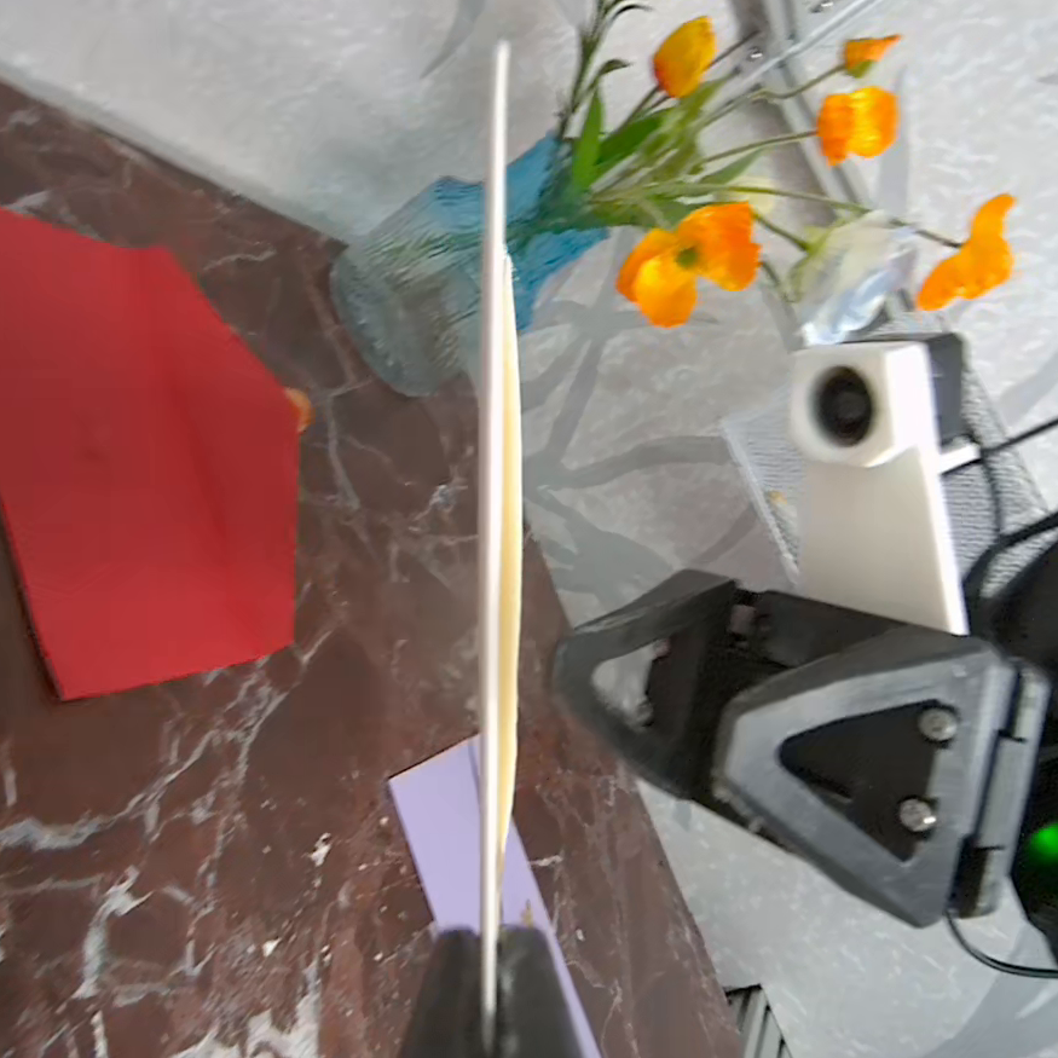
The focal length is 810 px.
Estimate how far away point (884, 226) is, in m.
0.496
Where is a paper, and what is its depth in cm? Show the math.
Pixel: (138, 420)
Opposite edges: (88, 239), (202, 670)
Apparent span = sqrt((202 - 88)^2 + (670 - 239)^2) = 446 px
Real span ≈ 21.8 cm
Distance from the camera = focal length * real span / apparent span = 810 * 21.8 / 446 = 39.6 cm
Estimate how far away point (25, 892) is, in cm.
26.9
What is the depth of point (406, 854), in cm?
43.4
